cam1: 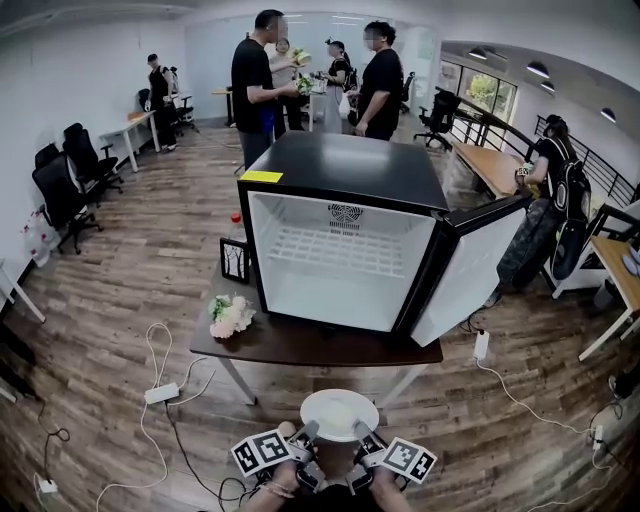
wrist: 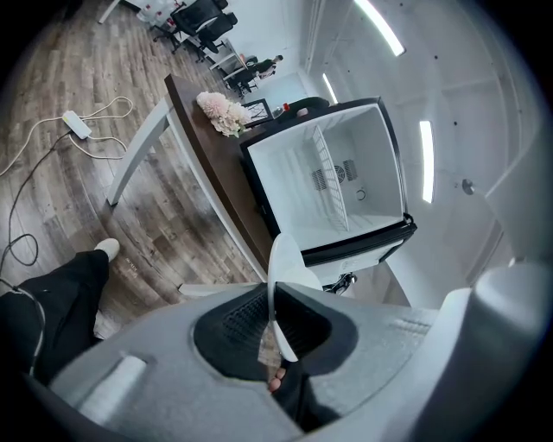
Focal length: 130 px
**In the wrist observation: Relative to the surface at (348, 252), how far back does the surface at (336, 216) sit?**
Taking the surface at (348, 252) as the reference, the surface at (336, 216) is farther away by 0.172m.

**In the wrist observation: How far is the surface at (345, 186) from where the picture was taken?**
Measured from the camera, the surface at (345, 186) is 0.535m away.

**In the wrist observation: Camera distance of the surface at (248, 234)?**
The camera is separated from the surface at (248, 234) by 0.334m.

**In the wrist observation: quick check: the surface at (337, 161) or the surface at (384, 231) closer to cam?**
Of the surface at (337, 161) and the surface at (384, 231), the shallower in depth is the surface at (384, 231).

